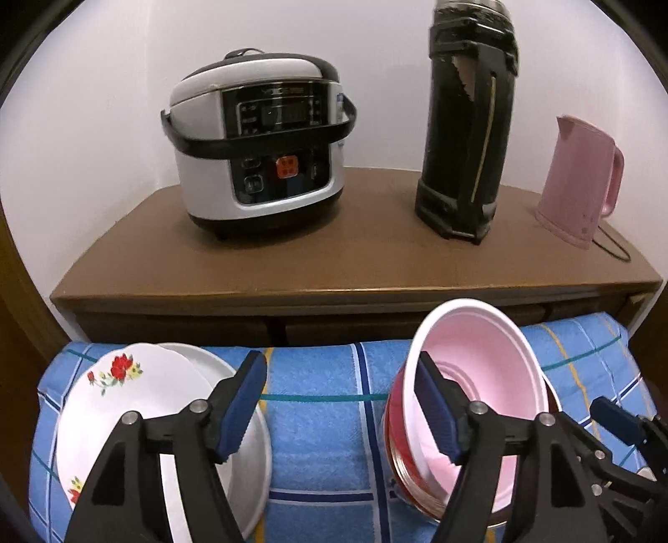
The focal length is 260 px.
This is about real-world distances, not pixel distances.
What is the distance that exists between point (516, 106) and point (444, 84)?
43.6 cm

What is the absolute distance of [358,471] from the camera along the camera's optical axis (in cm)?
13.9

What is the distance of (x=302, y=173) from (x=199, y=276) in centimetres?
14.2

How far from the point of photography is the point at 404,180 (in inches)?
18.10

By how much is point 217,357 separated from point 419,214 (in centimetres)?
29.1

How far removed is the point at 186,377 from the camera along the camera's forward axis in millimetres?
153

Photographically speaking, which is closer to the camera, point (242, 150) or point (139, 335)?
point (242, 150)

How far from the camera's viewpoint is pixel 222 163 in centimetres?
19.6

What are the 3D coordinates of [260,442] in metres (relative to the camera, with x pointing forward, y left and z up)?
(0.149, 0.053, -0.107)

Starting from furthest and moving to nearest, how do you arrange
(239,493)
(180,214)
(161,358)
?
1. (180,214)
2. (161,358)
3. (239,493)

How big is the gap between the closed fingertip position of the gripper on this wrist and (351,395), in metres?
0.073

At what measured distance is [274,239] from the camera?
0.899 ft

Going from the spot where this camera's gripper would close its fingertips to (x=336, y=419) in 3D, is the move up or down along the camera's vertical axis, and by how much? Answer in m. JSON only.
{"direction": "down", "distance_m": 0.061}

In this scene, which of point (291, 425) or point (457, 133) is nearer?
point (291, 425)

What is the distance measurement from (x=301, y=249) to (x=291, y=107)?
14.2cm

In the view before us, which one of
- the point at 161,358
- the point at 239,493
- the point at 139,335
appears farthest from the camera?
the point at 139,335

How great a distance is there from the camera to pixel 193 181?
0.705 feet

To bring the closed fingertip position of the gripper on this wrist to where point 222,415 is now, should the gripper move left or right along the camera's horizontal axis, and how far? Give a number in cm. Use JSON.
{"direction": "left", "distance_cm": 3.7}

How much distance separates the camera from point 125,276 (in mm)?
224

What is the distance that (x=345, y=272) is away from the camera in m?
0.230

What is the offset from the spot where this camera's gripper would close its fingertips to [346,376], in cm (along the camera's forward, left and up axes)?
(6.7, -0.9, -3.7)

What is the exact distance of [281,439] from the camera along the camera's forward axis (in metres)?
0.156

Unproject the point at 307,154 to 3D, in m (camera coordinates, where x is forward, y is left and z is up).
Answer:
(0.223, 0.028, 0.127)

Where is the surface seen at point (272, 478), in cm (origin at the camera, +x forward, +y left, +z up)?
(13.3, 4.3, -12.8)

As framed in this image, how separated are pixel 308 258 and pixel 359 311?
71mm

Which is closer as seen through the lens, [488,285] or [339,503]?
[339,503]

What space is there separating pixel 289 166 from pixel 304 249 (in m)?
0.085
